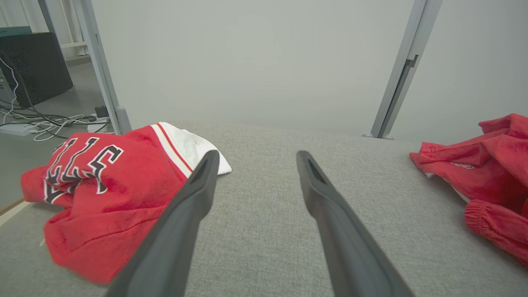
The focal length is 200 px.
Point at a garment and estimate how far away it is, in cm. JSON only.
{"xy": [114, 176], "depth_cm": 18.2}
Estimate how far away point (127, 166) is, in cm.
19.6
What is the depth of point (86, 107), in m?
1.369
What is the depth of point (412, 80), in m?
0.595
